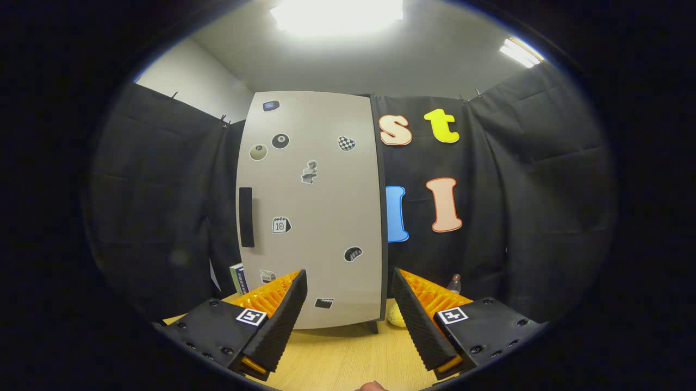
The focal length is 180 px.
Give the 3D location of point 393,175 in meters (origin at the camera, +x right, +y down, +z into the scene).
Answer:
(0.212, -0.160, 0.893)

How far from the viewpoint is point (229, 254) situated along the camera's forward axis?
0.816 metres

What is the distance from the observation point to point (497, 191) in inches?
28.01

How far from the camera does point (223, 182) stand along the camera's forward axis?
873 mm

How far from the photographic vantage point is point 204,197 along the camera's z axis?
2.644ft

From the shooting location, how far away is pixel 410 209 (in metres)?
0.864

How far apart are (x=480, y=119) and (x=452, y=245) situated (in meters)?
0.871

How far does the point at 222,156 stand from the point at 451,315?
1290 mm

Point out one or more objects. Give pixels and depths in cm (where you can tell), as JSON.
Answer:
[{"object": "small box", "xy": [236, 278], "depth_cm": 49.4}, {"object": "dark vertical handle", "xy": [247, 217]}, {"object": "wooden table", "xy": [348, 358]}, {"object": "tall pale grey shoe cabinet", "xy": [312, 212]}]

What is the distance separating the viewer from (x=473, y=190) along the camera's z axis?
2.543 feet

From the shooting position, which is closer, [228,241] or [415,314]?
[415,314]

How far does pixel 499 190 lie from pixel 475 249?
1.251 ft

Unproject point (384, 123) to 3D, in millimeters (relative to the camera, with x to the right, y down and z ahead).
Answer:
(181, -517, 913)

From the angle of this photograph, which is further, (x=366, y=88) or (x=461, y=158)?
(x=366, y=88)

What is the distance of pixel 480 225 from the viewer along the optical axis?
73.8 cm

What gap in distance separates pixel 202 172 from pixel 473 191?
156.9 cm

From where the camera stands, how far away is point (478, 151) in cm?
77.0
